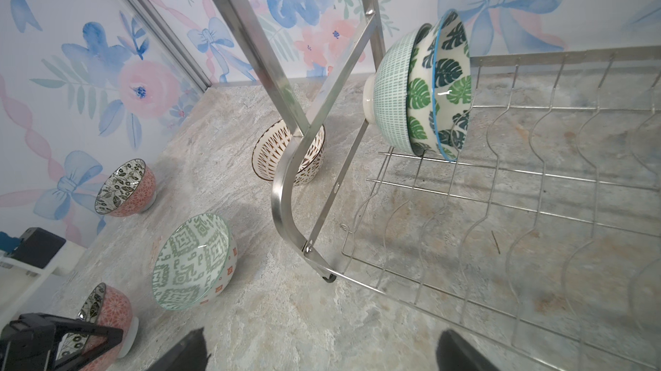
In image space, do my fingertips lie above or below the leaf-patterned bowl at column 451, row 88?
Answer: below
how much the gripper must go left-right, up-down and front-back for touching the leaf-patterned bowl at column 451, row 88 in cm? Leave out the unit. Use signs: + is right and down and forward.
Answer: [14.7, -7.2, 23.3]
